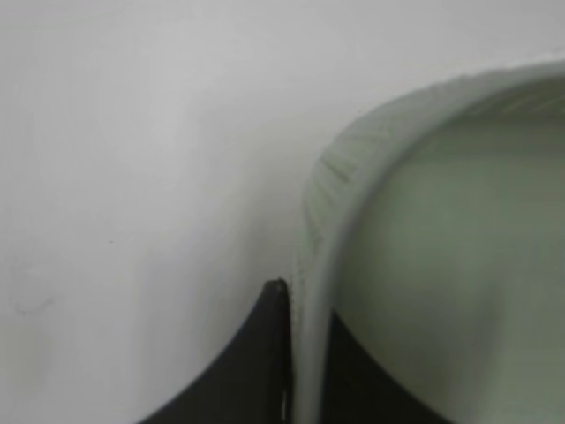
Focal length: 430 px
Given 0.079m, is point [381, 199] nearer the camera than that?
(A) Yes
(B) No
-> (B) No
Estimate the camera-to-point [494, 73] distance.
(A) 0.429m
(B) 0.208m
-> (B) 0.208m
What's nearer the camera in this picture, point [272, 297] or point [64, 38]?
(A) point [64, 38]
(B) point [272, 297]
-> (B) point [272, 297]
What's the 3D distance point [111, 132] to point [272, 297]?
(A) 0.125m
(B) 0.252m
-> (A) 0.125m
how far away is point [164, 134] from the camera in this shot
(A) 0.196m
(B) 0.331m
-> (A) 0.196m
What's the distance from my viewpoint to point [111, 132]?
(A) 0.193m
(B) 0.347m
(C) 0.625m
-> (A) 0.193m
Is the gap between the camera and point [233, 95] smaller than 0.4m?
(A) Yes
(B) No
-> (A) Yes
